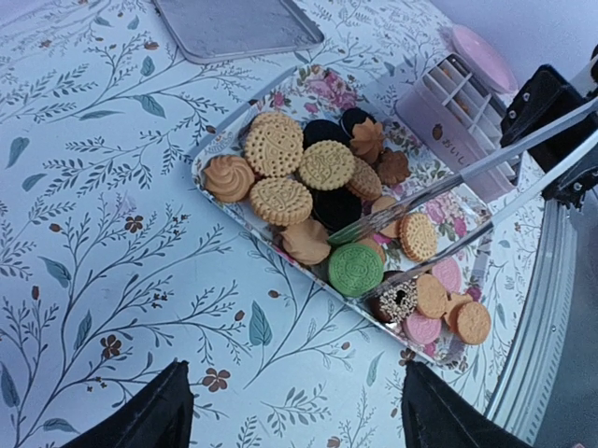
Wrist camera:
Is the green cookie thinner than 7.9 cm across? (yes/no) yes
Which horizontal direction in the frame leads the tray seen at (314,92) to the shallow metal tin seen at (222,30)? left
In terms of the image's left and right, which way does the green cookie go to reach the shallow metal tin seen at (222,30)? left
